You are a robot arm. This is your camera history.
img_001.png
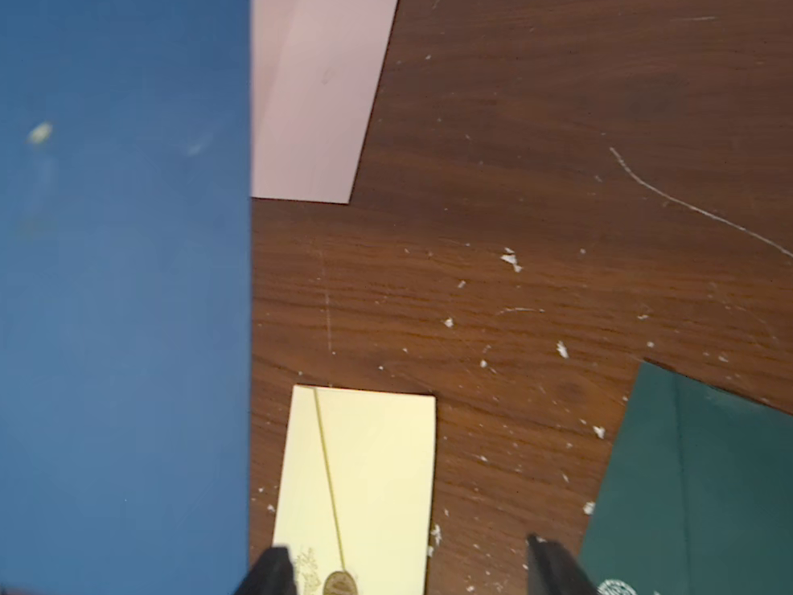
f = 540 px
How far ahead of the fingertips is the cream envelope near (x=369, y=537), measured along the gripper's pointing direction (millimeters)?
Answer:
167
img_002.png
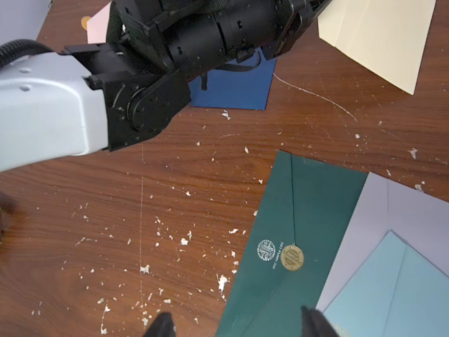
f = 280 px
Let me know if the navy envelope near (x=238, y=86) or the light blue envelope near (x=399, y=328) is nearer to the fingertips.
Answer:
light blue envelope
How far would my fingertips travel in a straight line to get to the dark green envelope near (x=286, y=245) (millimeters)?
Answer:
242
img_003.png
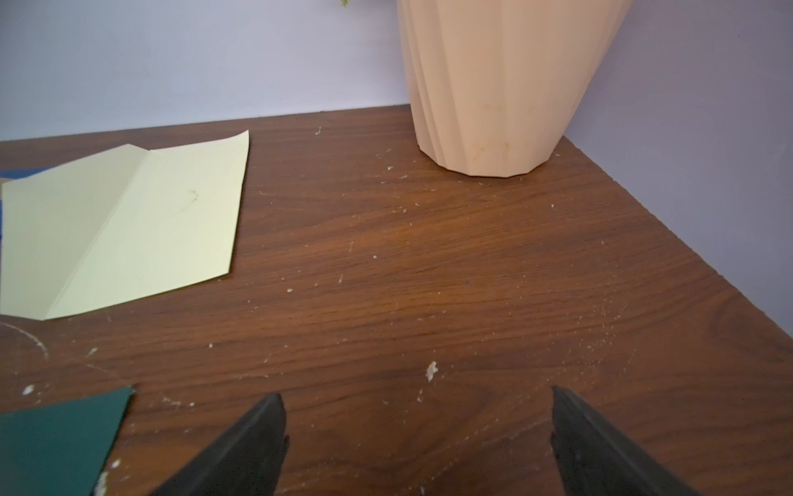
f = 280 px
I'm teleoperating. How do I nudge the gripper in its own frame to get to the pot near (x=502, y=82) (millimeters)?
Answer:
right by 77, then up by 101, then forward by 202
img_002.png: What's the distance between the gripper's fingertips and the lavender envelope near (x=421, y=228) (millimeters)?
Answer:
278
